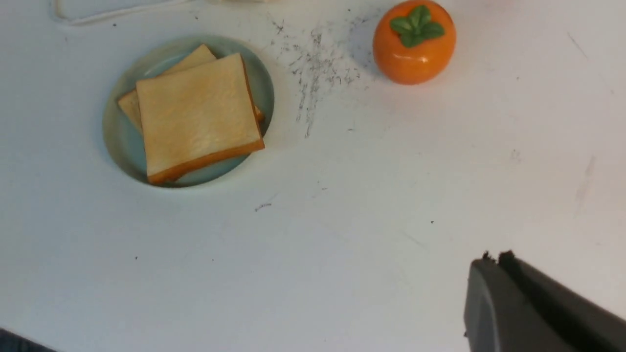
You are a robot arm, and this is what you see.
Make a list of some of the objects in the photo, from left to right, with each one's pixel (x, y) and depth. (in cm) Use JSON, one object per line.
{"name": "green plate", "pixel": [123, 143], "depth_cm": 47.8}
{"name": "bread slice", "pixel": [128, 103], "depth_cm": 48.2}
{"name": "bread slice", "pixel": [199, 117], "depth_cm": 45.0}
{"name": "orange persimmon", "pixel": [414, 41], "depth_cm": 43.0}

